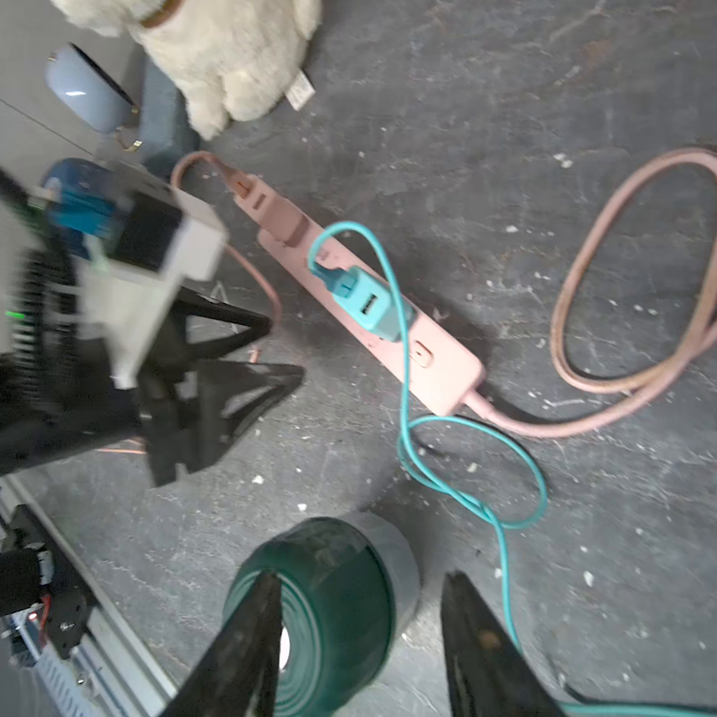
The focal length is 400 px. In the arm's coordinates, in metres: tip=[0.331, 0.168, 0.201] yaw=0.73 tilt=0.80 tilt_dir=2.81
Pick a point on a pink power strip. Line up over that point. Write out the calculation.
Pink power strip: at (444, 367)
Spot straight below the gripper: (369, 588)
Gap right in the image ≈ -0.026 m, after correcting for the viewing angle (in raw pixels, the point is right of the landing spot)
Gap up in the image ≈ 0.082 m
Image right, in the arm's axes = (cos(yaw), sin(yaw)) = (cos(0.73), sin(0.73)) = (0.745, 0.667)
Image up, in the arm's axes = (-sin(yaw), cos(yaw)) = (-0.667, 0.745)
Move = gap right × image right + gap up × image up = -0.026 × (0.745, 0.667) + 0.082 × (-0.667, 0.745) = (-0.074, 0.044) m
New position = tip + move = (0.331, 0.168) + (-0.074, 0.044) = (0.257, 0.212) m
Distance to move = √((-0.074)² + 0.044²) = 0.086 m
Lined up before moving (within 0.02 m)? 0.086 ≥ 0.02, so no
